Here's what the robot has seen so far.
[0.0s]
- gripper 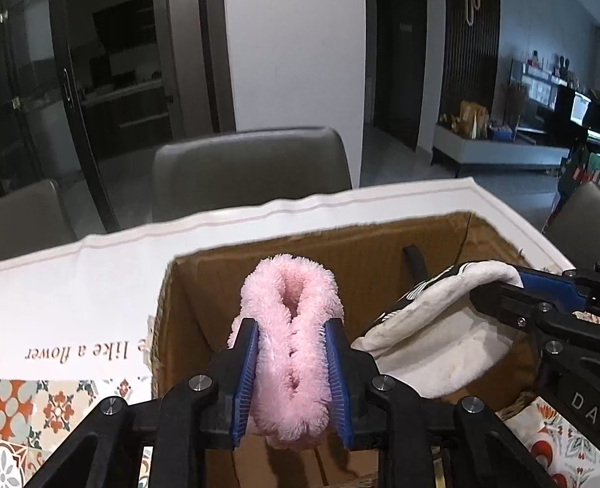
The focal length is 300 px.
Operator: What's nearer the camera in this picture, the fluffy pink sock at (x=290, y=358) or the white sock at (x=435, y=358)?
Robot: fluffy pink sock
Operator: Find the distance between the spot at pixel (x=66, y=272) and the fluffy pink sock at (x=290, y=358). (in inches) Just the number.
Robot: 18.7
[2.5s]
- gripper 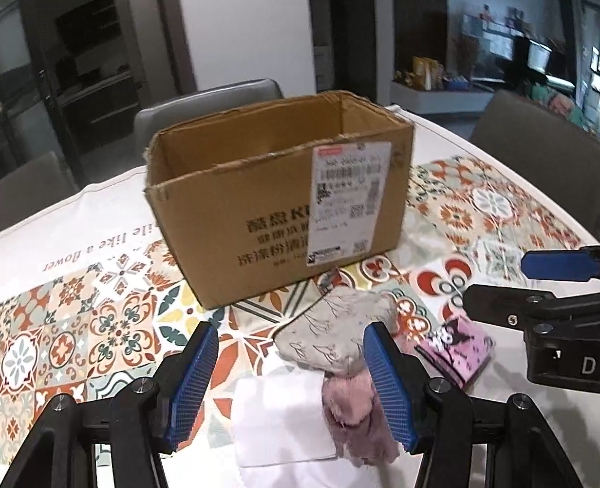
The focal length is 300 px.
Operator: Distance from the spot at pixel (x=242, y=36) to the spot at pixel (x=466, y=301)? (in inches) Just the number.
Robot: 56.1
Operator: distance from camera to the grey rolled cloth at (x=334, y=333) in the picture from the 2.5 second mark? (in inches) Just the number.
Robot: 8.9
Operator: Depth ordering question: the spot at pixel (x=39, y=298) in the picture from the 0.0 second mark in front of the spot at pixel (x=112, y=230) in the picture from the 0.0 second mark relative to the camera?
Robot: Yes.
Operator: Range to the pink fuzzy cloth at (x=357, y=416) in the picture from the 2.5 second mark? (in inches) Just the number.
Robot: 6.8
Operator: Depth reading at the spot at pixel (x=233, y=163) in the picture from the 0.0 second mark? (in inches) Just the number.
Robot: 20.1
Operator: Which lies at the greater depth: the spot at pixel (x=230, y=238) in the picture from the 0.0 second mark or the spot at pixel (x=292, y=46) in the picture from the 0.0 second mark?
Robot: spot at pixel (x=292, y=46) in the picture from the 0.0 second mark
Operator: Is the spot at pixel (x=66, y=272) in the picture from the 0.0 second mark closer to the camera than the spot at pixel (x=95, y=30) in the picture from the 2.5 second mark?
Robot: Yes.
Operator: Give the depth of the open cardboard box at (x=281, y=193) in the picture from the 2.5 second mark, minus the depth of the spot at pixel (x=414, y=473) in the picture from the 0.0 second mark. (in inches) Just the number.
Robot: 7.4
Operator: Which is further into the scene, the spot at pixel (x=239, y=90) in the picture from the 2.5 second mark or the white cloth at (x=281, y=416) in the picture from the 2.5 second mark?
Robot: spot at pixel (x=239, y=90) in the picture from the 2.5 second mark
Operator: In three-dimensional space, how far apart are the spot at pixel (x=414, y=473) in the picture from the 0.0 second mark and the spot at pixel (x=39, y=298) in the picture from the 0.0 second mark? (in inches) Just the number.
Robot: 20.7
